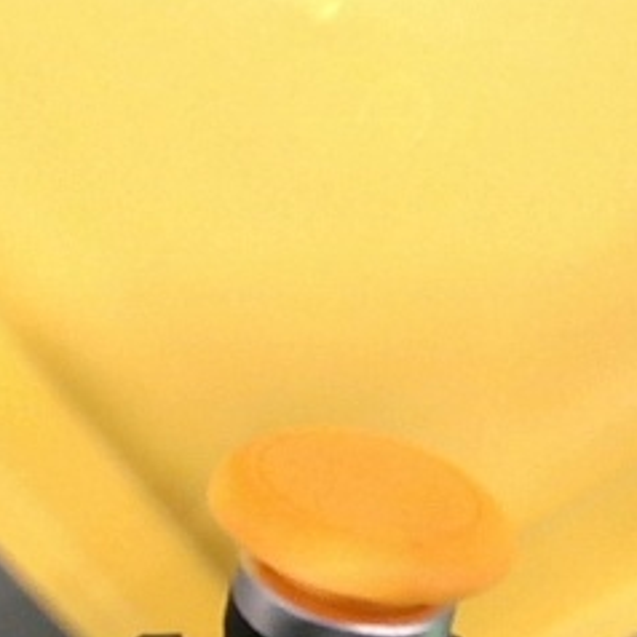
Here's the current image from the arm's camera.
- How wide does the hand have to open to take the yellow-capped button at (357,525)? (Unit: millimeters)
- Around 38 mm
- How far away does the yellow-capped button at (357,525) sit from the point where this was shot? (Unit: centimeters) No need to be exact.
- Around 13 cm
